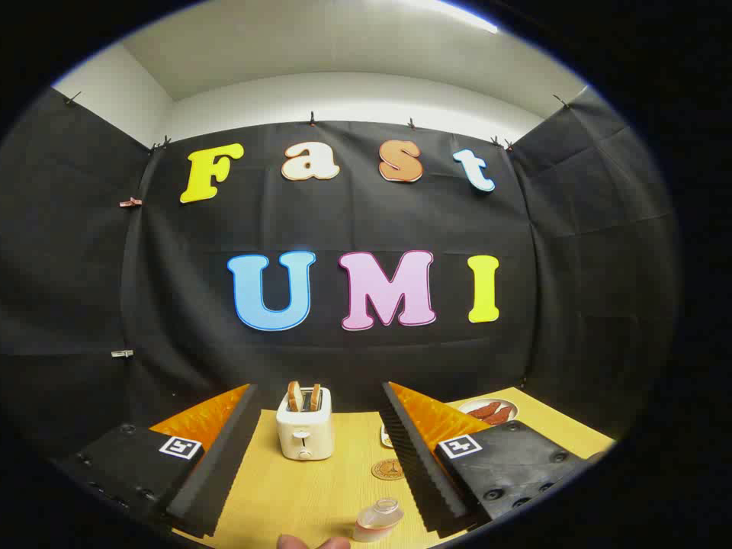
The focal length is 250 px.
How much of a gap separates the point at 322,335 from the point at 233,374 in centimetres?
35.3

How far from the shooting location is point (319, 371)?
2.506 ft

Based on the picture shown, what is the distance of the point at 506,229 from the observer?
100.1 centimetres

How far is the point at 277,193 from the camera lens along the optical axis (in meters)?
0.820

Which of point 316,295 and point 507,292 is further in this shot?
point 507,292

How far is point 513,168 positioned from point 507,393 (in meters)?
1.266

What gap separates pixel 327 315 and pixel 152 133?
58.73 inches

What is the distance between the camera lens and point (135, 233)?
0.666 metres

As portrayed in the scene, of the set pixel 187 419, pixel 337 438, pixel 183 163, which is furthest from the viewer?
pixel 183 163

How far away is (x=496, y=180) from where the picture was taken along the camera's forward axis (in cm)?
104.2

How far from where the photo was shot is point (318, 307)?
79.1 centimetres

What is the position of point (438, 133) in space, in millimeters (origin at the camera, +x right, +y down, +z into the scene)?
(395, -798, 1022)

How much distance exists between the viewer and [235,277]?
29.39 inches

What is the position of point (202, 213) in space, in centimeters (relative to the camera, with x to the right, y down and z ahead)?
(-59.0, -27.2, 75.1)

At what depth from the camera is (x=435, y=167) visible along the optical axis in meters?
0.972

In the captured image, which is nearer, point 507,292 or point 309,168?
point 309,168

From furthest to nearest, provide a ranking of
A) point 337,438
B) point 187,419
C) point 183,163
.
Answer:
point 183,163 → point 337,438 → point 187,419

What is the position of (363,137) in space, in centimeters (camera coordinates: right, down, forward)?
(1.4, -68.0, 93.3)

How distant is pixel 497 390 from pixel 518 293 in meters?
0.508

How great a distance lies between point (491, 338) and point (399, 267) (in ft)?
1.737

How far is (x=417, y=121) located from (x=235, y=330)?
1372mm

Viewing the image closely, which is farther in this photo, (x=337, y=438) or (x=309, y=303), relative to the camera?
(x=309, y=303)

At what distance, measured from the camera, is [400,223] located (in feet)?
2.931
